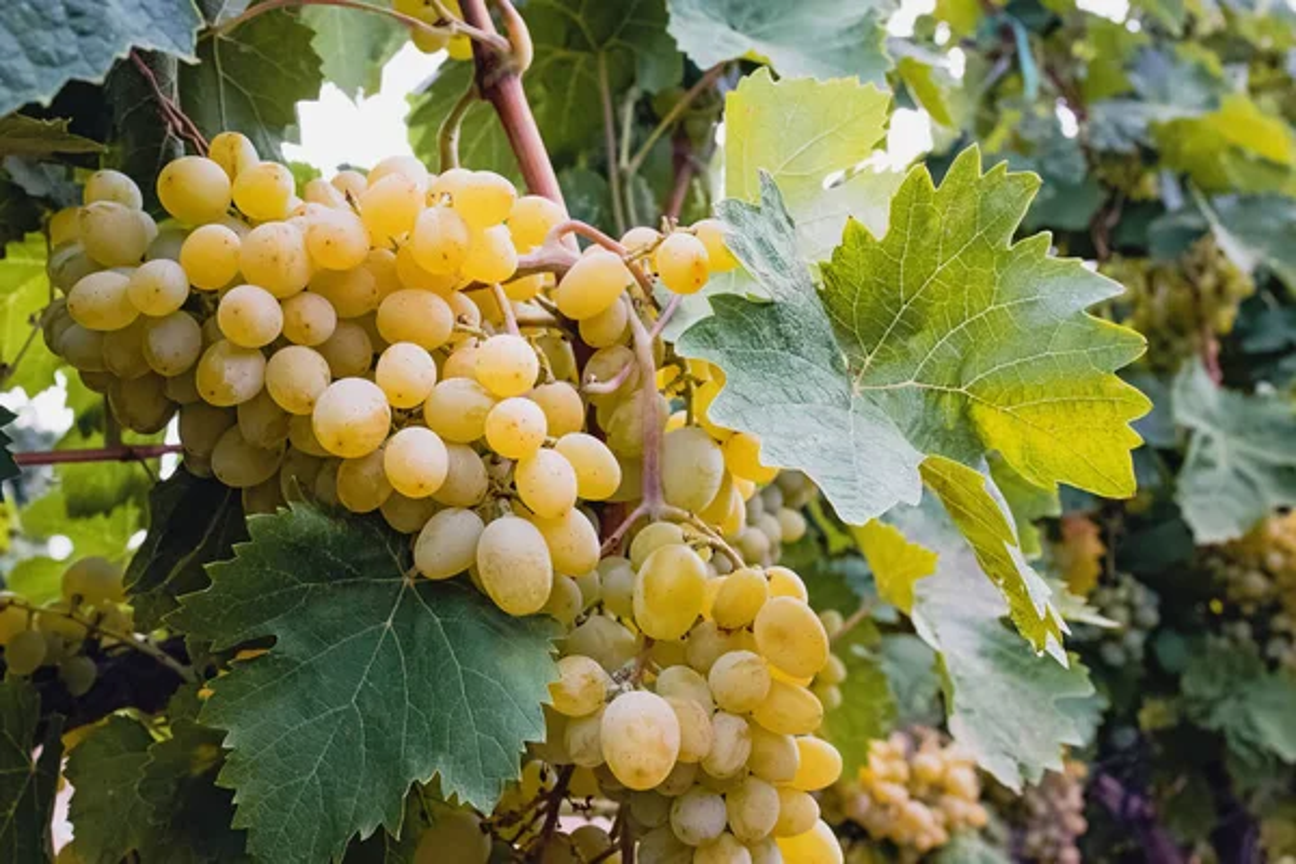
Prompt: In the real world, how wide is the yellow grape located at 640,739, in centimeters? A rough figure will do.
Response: 2 centimeters

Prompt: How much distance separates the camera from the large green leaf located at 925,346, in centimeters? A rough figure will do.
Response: 47 centimeters

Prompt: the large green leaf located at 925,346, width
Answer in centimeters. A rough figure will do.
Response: 12 centimeters

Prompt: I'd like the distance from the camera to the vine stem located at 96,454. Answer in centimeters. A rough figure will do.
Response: 53 centimeters

